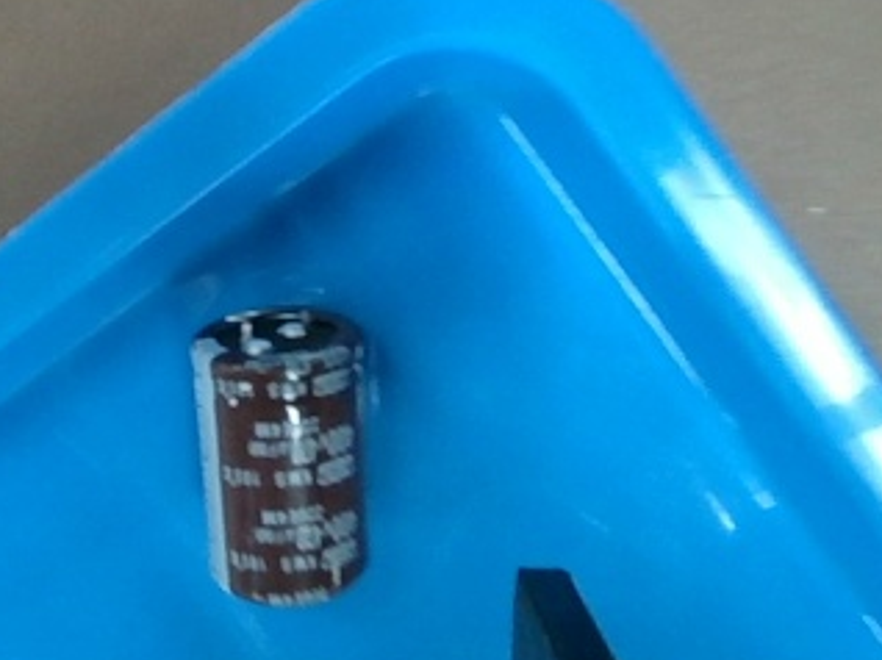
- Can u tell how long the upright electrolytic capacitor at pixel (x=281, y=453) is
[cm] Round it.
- 5 cm
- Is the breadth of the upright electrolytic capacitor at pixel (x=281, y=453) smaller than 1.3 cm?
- no
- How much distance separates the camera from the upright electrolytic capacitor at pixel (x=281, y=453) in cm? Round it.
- 18 cm
